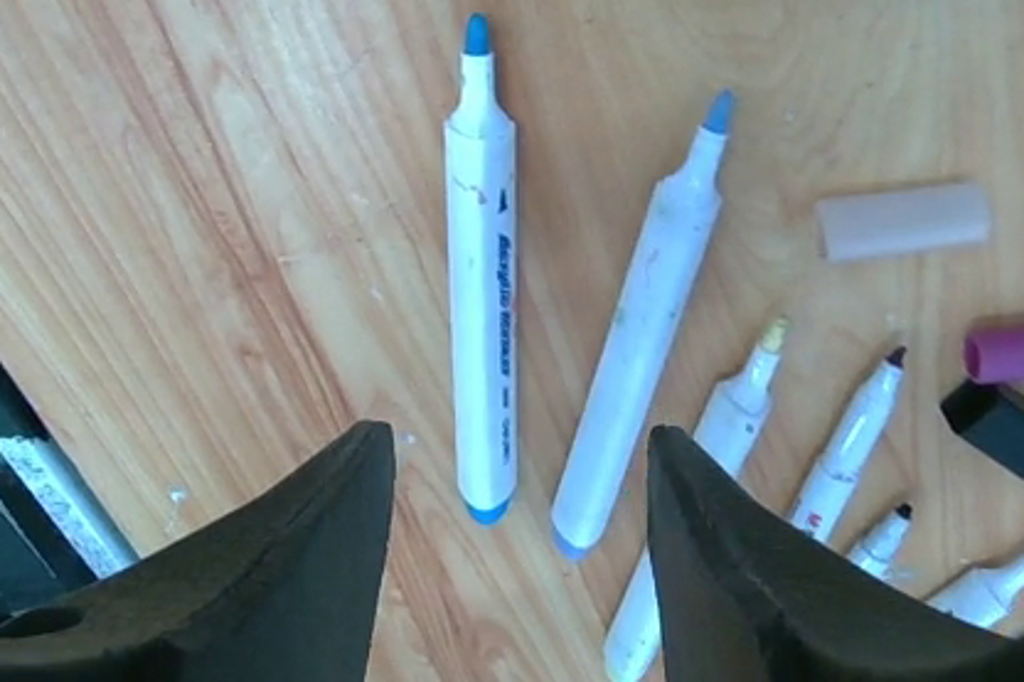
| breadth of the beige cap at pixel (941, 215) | 0.012 m |
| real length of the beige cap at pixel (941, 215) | 0.031 m |
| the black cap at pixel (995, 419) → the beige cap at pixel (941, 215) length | 0.049 m |
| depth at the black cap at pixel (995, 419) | 0.198 m |
